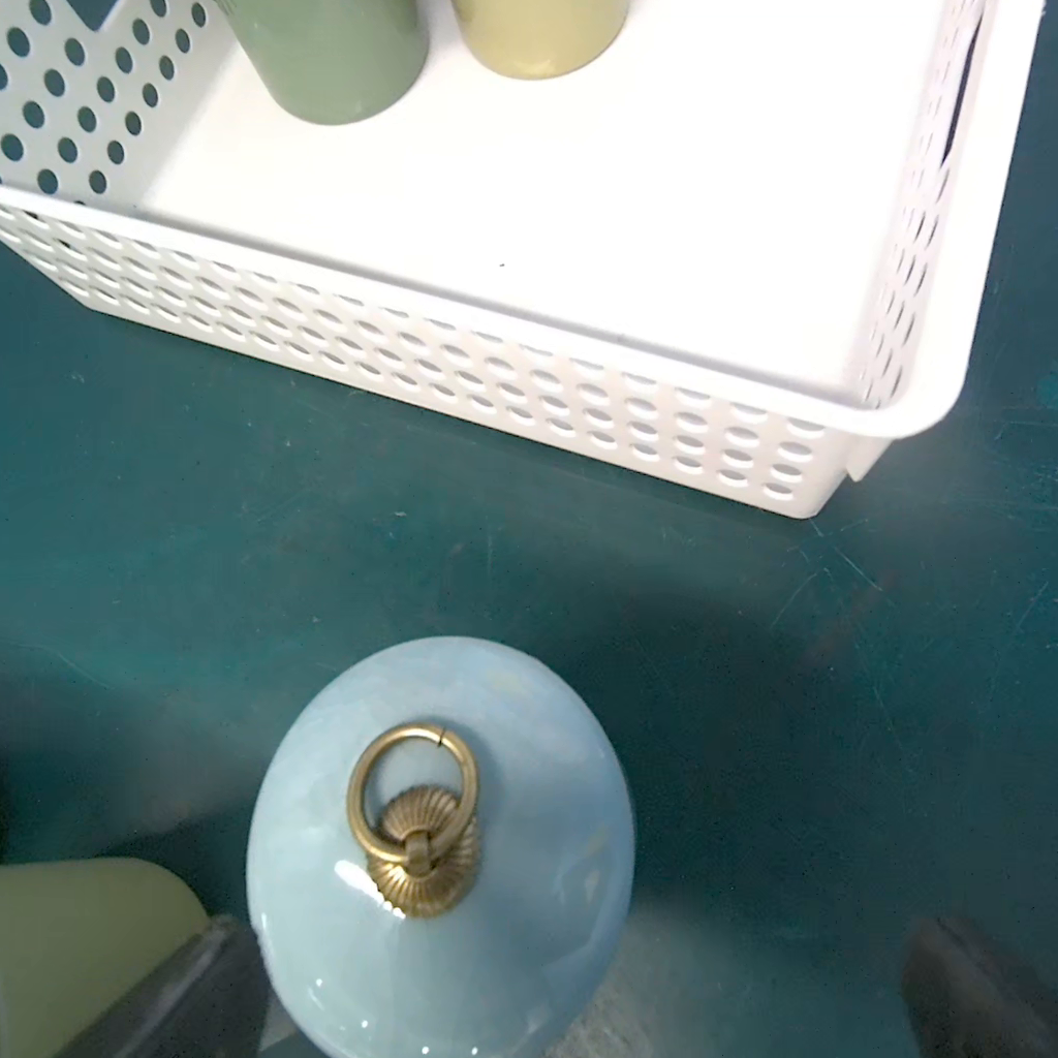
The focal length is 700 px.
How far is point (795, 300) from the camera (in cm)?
27.1
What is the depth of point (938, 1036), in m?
0.090
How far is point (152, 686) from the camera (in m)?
0.250
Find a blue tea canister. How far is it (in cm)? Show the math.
Position in the image: (443, 810)
Endpoints: (248, 864), (632, 864)
Size in the image = 632 - 248 = 384 px
Physical size ≈ 8.1 cm
Depth = focal length * physical size / size in the image = 700 * 8.1 / 384 = 14.8 cm
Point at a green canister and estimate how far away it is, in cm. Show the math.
Position in the image: (334, 49)
Endpoints: (250, 57), (426, 57)
Size in the image = 426 - 250 = 176 px
Physical size ≈ 7.4 cm
Depth = focal length * physical size / size in the image = 700 * 7.4 / 176 = 29.4 cm
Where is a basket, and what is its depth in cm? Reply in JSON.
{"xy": [657, 259], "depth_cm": 28.2}
